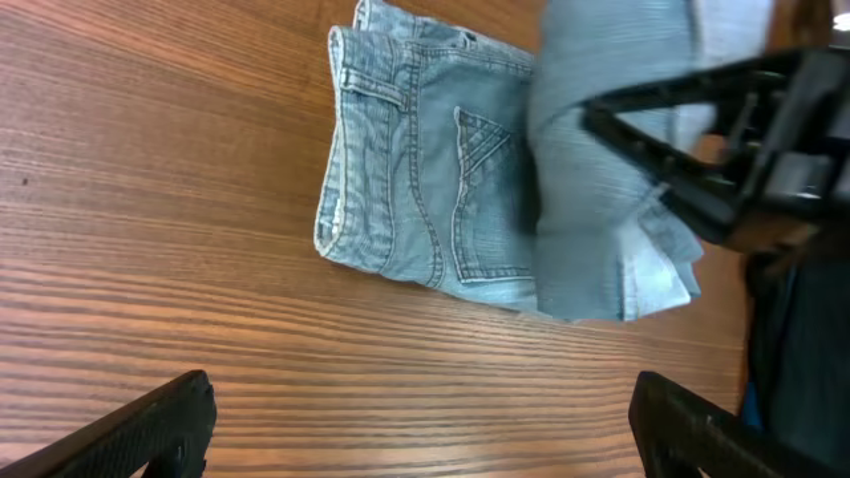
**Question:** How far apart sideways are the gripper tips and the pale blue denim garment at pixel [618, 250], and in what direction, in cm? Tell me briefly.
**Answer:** 9.3 cm right or so.

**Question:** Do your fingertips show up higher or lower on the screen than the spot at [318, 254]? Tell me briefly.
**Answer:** In the picture, the fingertips appear lower than the spot at [318, 254].

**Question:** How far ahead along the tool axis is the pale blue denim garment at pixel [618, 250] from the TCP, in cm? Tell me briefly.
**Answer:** Looks like 11.3 cm.

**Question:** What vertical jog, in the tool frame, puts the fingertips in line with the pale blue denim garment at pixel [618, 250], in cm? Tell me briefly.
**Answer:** Move 2.3 cm down.

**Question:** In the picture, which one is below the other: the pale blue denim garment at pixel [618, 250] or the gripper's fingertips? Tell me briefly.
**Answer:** In the picture, the gripper's fingertips are below the pale blue denim garment at pixel [618, 250].

